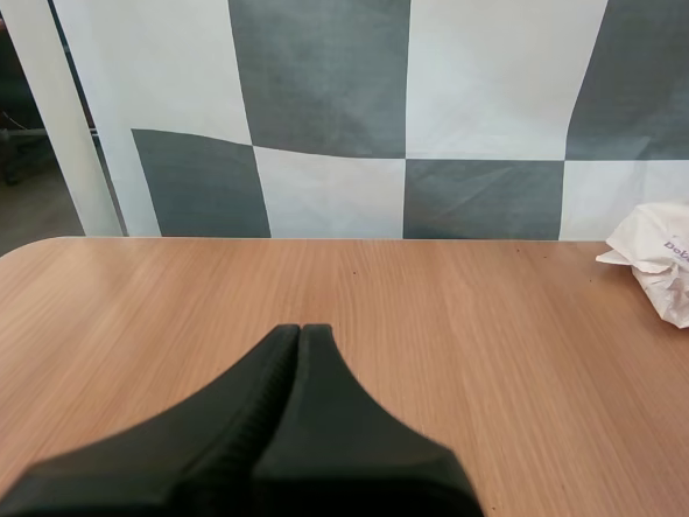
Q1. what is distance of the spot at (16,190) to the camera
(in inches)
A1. Looks like 86.0 inches.

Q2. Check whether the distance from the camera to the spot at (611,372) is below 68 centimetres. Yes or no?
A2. Yes

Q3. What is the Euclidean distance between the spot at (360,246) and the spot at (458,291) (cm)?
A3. Close to 12.5 centimetres.

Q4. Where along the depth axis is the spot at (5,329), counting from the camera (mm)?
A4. Close to 392 millimetres.

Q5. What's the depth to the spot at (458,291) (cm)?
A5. I'd estimate 40.9 centimetres.

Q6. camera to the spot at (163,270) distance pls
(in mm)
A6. That's 467 millimetres.

